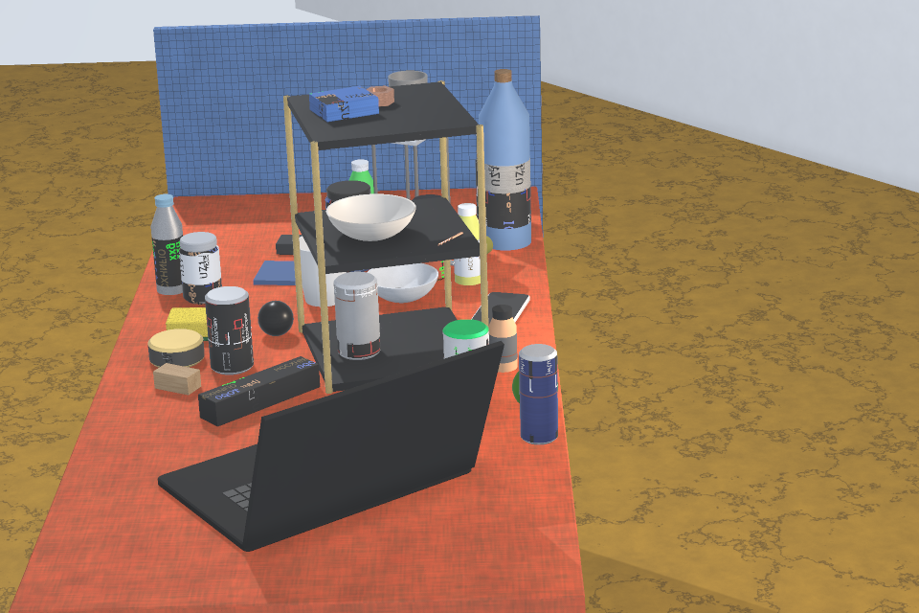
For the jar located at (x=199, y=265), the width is 0.2 feet.
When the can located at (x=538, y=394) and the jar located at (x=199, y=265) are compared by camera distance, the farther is the jar.
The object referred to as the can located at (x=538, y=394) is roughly 0.5 feet long.
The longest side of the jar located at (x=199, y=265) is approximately 0.4 feet.
